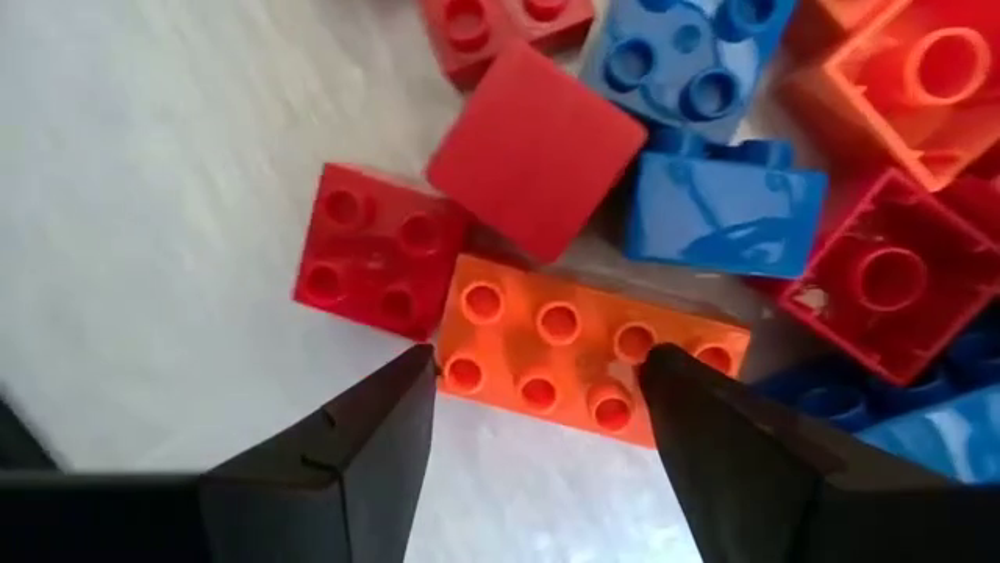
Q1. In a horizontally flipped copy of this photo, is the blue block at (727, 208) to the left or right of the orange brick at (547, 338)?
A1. Left

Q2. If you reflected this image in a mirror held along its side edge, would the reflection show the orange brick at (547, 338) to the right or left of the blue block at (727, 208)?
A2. Right

